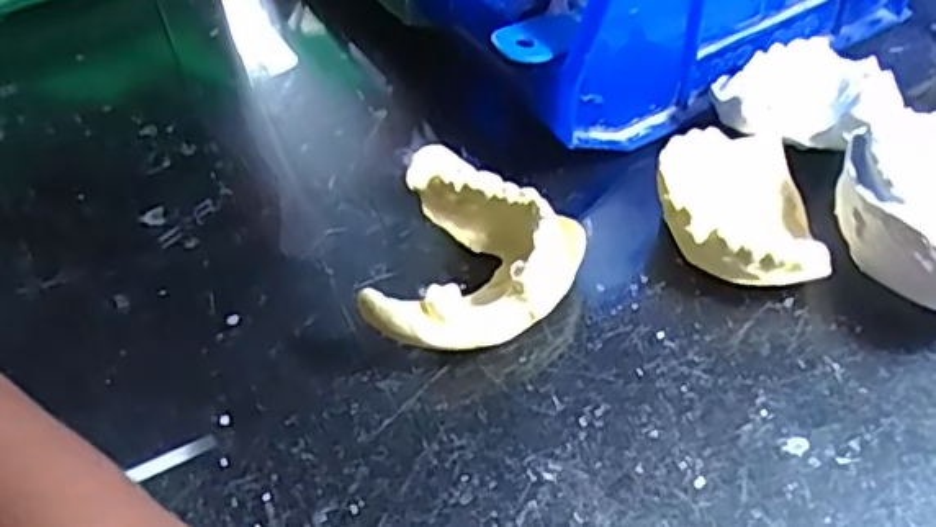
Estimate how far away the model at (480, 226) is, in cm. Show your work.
Edge pixels: (405, 173), (585, 250)
Physical size ≈ 6.0 cm
Size in pixels = √((585 − 405)² + (250 − 173)²) = 196 px
Focal length ≈ 920 px
Distance = focal length × physical size / size in pixels = 920 × 6.0 / 196 = 28.2 cm
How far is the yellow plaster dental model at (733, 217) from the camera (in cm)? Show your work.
Edge pixels: (669, 139), (831, 272)
Physical size ≈ 6.5 cm
Size in pixels = √((831 − 669)² + (272 − 139)²) = 210 px
Distance = focal length × physical size / size in pixels = 920 × 6.5 / 210 = 28.5 cm
